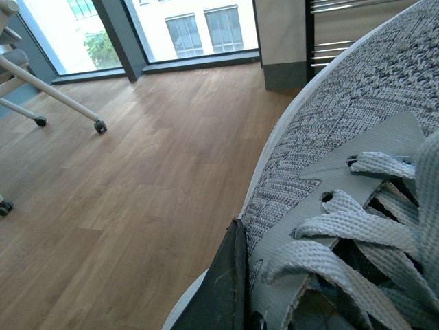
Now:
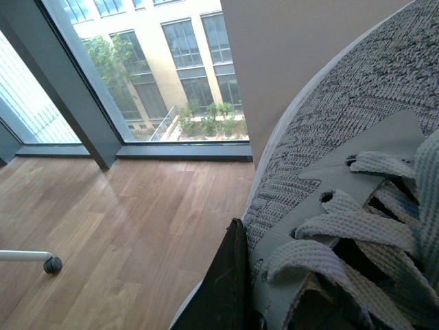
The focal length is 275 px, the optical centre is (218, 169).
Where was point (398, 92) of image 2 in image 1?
moved
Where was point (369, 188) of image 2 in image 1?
on the gripper
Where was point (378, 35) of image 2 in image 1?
on the gripper
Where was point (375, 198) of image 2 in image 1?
on the gripper
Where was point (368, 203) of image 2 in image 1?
on the gripper
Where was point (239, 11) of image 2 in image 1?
out of view
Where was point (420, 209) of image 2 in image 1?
on the gripper
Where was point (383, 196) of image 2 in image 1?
on the gripper
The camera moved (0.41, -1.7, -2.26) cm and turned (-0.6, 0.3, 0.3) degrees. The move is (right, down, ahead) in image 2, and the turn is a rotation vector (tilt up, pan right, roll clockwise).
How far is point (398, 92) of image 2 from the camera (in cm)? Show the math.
In image 1: it moved, so can't triangulate
Depth ≈ 9.2 cm
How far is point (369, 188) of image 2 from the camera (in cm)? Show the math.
In image 1: it moves with the camera, so can't triangulate
Depth ≈ 7.2 cm
